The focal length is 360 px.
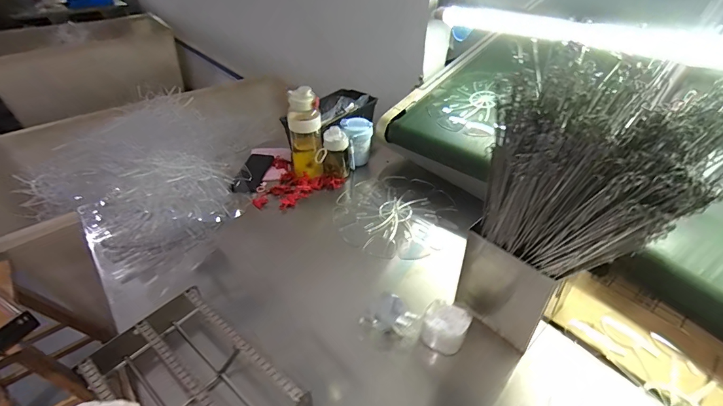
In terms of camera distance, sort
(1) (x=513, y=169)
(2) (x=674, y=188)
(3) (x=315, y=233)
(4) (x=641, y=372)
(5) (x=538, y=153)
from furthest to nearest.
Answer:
(3) (x=315, y=233), (4) (x=641, y=372), (1) (x=513, y=169), (5) (x=538, y=153), (2) (x=674, y=188)

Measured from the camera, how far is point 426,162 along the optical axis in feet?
3.66

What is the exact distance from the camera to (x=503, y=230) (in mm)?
539

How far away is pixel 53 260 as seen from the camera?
1.12m

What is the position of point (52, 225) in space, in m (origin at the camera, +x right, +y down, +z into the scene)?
(-0.881, 0.064, 1.048)

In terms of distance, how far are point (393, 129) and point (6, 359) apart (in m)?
1.05

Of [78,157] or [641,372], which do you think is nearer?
[641,372]

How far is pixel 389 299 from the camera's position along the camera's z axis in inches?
30.97

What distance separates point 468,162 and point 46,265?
1308 mm

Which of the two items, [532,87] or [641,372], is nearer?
[532,87]

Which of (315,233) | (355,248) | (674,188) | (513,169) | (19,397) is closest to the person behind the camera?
(674,188)

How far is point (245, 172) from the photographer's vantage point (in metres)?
1.08

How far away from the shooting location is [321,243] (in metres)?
1.15

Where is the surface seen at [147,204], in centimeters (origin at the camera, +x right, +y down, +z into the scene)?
(-48.0, 0.4, 82.2)

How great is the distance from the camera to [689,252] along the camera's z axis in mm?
655

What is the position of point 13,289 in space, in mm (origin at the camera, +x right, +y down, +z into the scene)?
(-913, 228, 963)

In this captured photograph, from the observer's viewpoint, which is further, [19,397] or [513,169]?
[19,397]

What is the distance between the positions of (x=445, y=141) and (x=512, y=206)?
564mm

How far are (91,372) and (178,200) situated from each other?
1.283 feet

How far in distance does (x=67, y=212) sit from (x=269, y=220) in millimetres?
622

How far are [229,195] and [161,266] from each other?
22.7 centimetres

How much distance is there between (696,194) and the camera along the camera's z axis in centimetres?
32.6

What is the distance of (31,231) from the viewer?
1.03 meters
